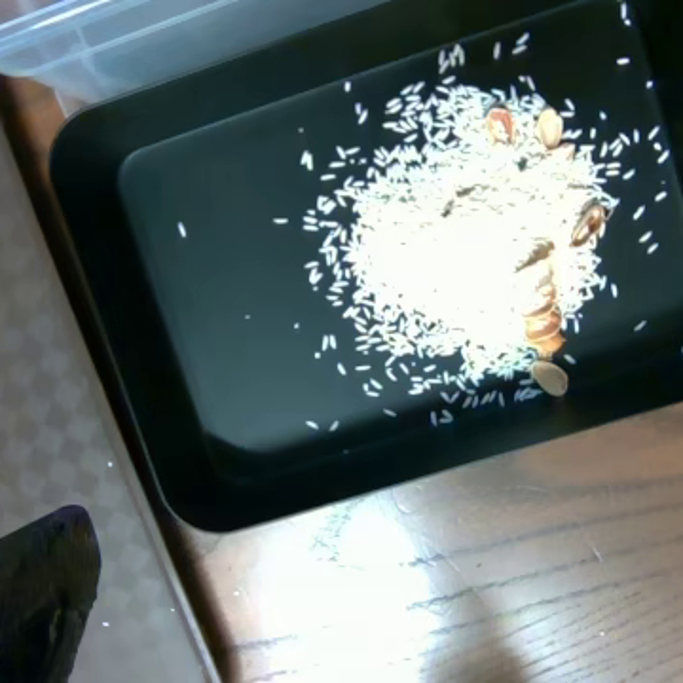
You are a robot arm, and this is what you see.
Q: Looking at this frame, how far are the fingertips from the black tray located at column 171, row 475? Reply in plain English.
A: Distance from the claw tips to the black tray is estimated at 8.2 in.
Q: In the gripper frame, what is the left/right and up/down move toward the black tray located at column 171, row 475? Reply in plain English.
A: Aligning the claw with the black tray located at column 171, row 475 in the end effector's frame takes 3.9 in left and 3.9 in down.
